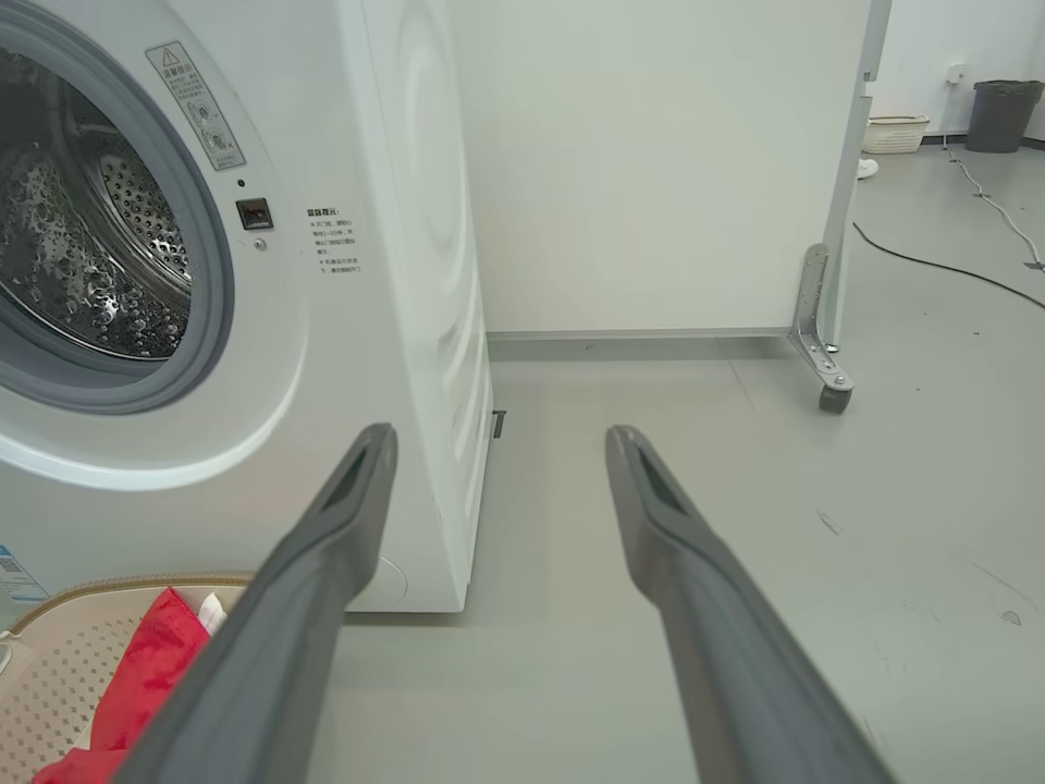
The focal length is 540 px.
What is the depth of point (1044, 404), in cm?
78.6
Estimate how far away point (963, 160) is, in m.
1.981
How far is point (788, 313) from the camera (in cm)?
91.7
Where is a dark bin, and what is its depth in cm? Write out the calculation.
Position in the image: (1004, 113)
Endpoints: (972, 110), (1029, 119)
Span in pixels = sqrt((1029 - 972)^2 + (119 - 110)^2) = 58 px
True span ≈ 22.2 cm
Depth = focal length * true span / span in pixels = 540 * 22.2 / 58 = 206.7 cm
